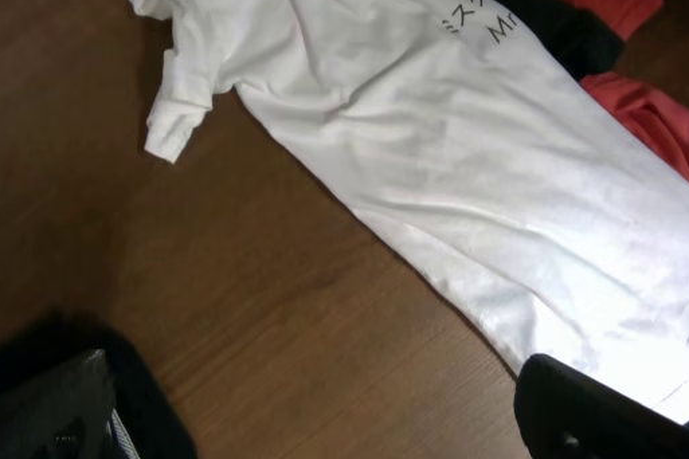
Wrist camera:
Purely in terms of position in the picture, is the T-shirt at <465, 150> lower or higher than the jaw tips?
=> The T-shirt at <465, 150> is higher in the picture.
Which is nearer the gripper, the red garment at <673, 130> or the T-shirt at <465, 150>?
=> Looks like the T-shirt.
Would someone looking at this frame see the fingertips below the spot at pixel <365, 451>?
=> No.
